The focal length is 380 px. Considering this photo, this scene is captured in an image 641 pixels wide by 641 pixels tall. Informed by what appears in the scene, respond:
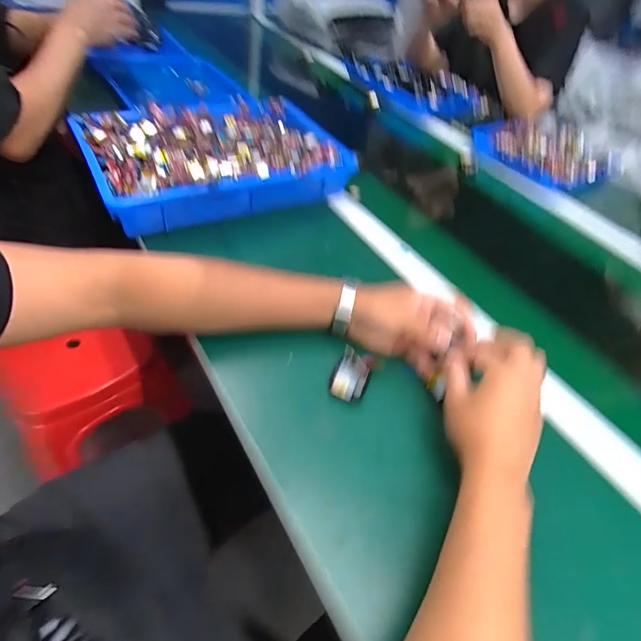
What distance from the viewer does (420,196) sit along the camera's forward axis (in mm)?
1209

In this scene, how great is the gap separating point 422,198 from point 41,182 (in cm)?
98.7

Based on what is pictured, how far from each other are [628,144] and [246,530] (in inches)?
65.75

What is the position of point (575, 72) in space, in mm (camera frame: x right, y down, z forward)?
(861, -838, 1301)

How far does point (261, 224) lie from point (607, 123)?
144.0 cm

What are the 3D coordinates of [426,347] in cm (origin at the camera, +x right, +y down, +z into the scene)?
(11.2, 2.9, 40.6)

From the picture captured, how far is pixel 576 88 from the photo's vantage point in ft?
4.331

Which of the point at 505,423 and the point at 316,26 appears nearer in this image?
the point at 505,423

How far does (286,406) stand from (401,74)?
101.9 cm

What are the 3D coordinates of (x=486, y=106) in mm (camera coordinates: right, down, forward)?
(445, -574, 1031)

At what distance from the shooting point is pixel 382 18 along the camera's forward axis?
4.274ft

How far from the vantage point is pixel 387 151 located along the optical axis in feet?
3.577

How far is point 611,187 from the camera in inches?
33.18

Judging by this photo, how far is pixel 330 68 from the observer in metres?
1.151

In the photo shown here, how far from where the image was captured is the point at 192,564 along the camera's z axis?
49.6 centimetres

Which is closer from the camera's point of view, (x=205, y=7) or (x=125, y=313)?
(x=125, y=313)

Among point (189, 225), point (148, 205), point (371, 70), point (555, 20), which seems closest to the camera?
point (148, 205)

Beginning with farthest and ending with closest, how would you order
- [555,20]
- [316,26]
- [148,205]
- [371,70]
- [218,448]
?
[316,26]
[371,70]
[555,20]
[218,448]
[148,205]

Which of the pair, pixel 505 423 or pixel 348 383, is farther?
pixel 348 383

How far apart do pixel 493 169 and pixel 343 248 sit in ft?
1.426

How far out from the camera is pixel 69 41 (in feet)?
2.243

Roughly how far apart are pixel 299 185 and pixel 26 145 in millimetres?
444

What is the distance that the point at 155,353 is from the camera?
78.6cm
